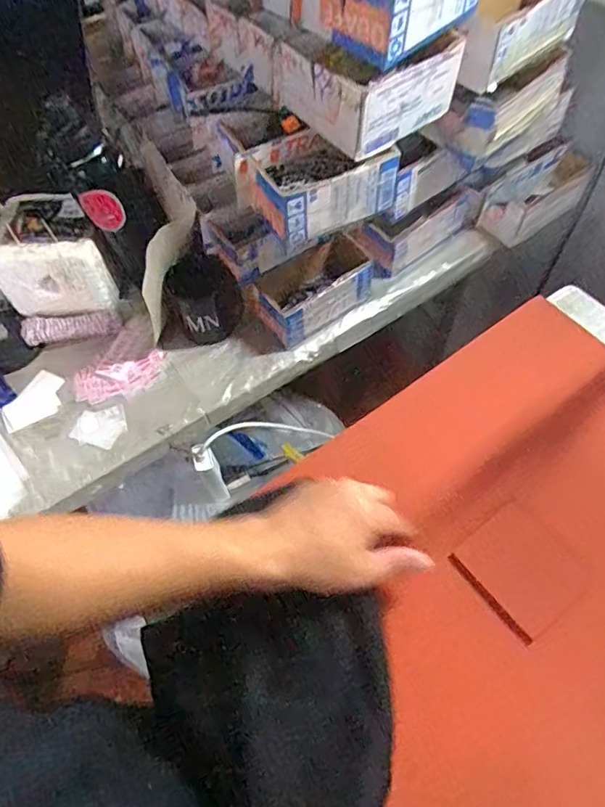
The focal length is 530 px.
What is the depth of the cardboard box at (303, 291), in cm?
76.1
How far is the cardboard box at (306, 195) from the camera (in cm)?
62.2
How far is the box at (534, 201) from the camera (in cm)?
81.5
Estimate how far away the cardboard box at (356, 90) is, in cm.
59.3
